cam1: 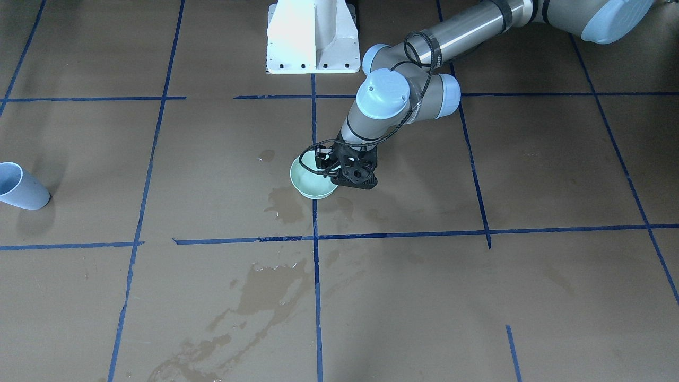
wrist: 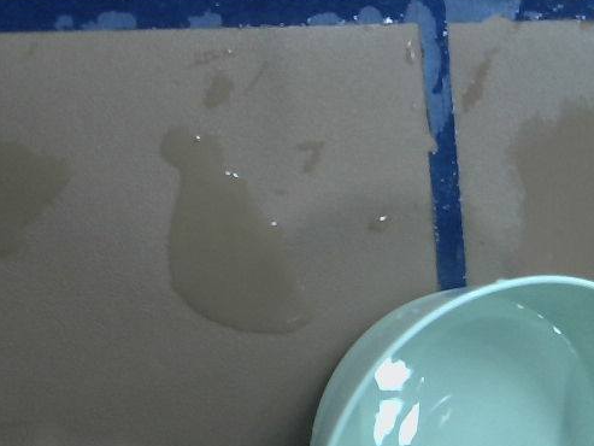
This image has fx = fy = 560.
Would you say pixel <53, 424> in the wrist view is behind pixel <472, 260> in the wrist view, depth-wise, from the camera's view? no
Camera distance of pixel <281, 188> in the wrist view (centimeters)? 16.8 cm
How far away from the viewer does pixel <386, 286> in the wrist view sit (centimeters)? 17.7 cm
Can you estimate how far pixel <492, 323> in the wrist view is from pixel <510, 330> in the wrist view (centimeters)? 0.7 cm
